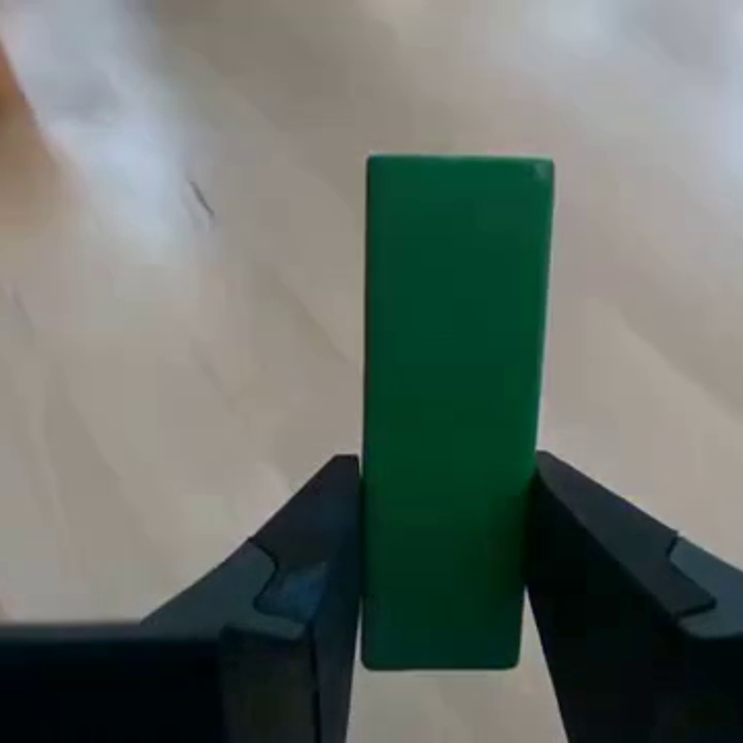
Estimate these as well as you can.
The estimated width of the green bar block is 0.024 m.
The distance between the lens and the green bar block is 0.090 m.
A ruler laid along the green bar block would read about 0.073 m.
